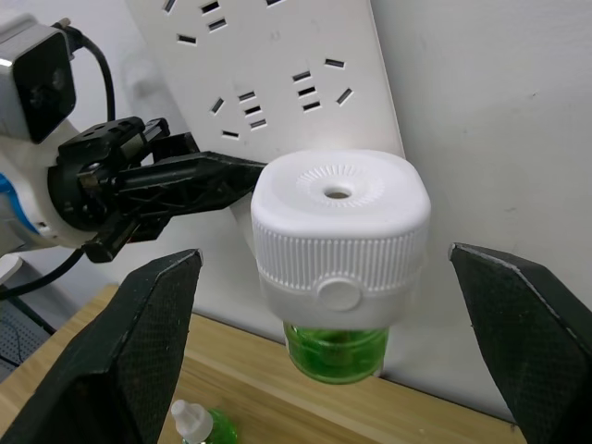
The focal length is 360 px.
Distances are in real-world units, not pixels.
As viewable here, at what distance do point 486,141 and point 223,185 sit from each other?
122mm

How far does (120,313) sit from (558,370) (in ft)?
0.26

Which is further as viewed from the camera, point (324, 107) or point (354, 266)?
point (324, 107)

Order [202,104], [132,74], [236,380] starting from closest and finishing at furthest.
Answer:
1. [202,104]
2. [132,74]
3. [236,380]

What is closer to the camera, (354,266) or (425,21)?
(354,266)

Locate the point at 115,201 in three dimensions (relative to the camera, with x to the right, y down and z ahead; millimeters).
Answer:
(-85, -9, 168)

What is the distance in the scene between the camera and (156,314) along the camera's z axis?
72 millimetres

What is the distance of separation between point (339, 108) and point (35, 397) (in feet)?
0.41

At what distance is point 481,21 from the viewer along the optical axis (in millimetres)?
137

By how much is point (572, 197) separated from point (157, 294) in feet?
0.60

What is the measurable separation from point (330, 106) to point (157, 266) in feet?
0.30

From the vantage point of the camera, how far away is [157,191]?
16.3 cm

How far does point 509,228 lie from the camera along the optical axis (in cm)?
18.9

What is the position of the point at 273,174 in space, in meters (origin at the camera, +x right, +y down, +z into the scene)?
(-0.008, -0.015, 0.119)

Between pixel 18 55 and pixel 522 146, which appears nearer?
pixel 18 55

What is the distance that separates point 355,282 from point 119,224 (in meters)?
0.12

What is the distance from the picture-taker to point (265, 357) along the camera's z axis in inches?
15.69

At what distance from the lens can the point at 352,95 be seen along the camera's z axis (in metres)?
0.14

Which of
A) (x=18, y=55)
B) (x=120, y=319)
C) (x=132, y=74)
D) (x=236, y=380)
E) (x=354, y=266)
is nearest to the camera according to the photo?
(x=120, y=319)

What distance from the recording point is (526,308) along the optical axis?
71 millimetres

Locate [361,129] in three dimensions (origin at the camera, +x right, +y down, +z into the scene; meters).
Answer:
(0.026, -0.036, 0.143)

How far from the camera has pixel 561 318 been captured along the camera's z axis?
6.3 cm

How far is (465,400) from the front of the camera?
1.047 ft
